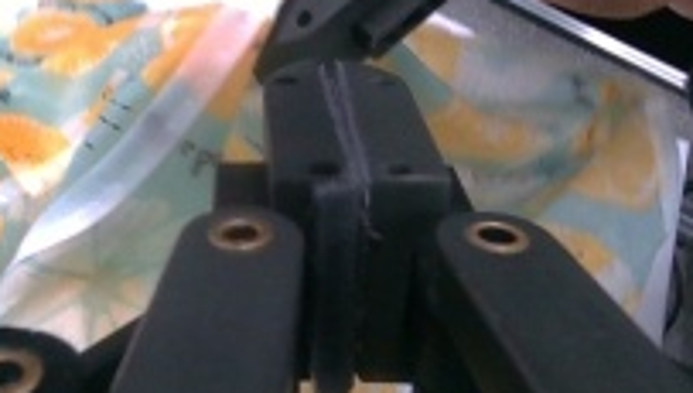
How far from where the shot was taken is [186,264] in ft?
0.25

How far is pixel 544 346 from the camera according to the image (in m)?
0.07

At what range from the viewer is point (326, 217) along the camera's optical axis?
0.09 meters

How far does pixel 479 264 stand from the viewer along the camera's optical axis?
0.08 meters

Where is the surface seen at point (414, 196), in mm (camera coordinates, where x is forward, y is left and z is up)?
(88, -8, 0)

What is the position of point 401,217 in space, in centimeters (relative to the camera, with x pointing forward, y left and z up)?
(8.8, -0.6, -0.2)

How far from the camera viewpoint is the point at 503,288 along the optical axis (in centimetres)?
7.5

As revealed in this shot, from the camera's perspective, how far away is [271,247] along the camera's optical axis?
7.9 centimetres

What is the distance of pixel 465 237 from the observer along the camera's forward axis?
0.271 feet

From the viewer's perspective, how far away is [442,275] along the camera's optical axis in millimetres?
80

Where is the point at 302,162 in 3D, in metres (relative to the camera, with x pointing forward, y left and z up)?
(0.092, 0.006, 0.004)

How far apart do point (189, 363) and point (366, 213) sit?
33 mm

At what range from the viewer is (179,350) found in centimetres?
6.4
